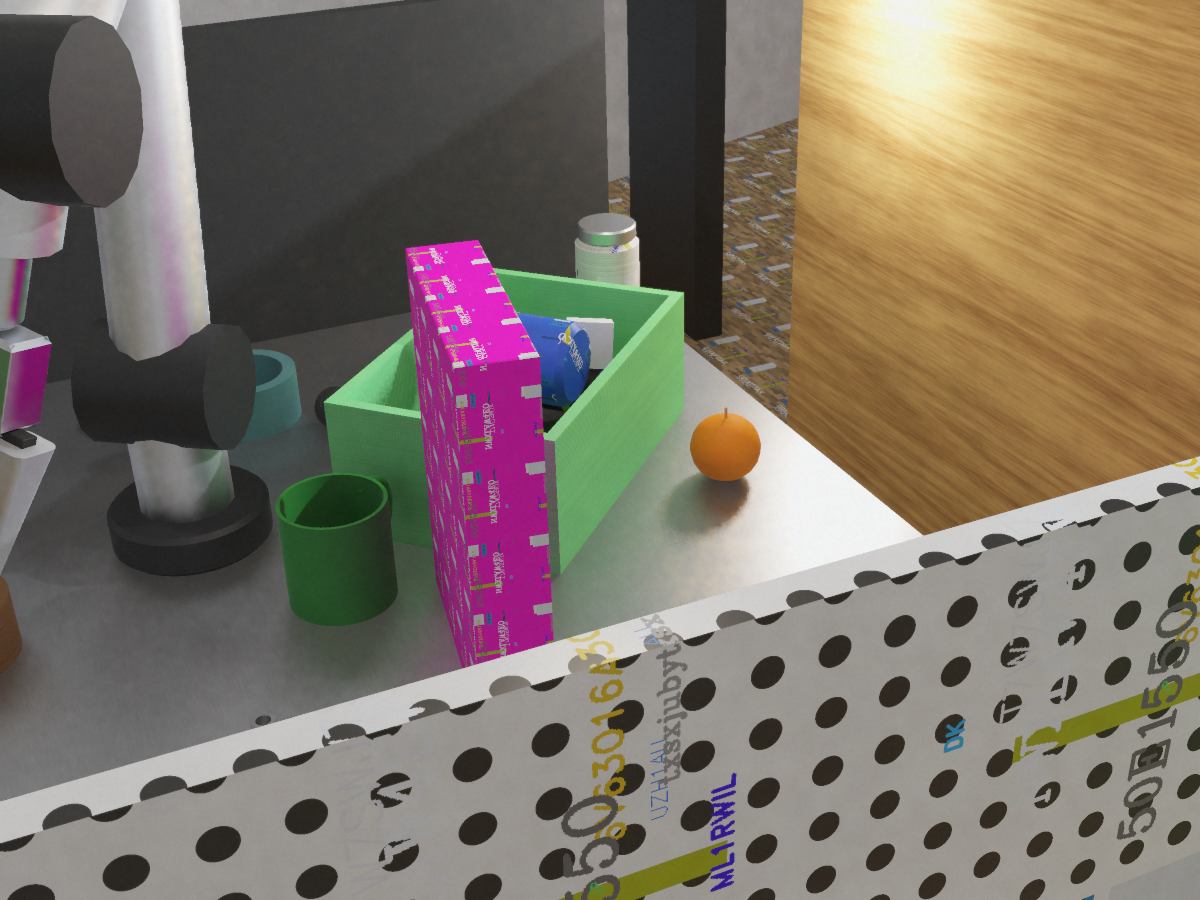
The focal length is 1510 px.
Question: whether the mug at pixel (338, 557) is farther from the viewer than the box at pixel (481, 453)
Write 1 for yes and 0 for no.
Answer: 1

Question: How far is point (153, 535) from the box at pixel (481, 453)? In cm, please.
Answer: Around 40.1 cm.

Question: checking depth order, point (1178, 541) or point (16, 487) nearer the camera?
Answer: Looks like point (1178, 541).

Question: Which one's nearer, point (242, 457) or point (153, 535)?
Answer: Point (153, 535).

